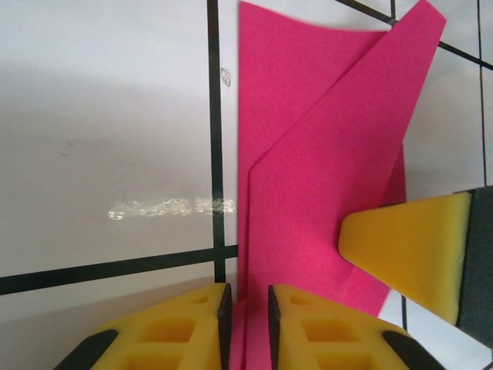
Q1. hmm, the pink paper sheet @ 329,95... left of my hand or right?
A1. Confirmed: right.

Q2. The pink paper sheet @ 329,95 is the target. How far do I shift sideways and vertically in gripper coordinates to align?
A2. Go 0.032 metres right and 0.051 metres up.

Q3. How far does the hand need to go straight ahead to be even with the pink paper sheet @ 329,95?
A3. About 0.056 metres.

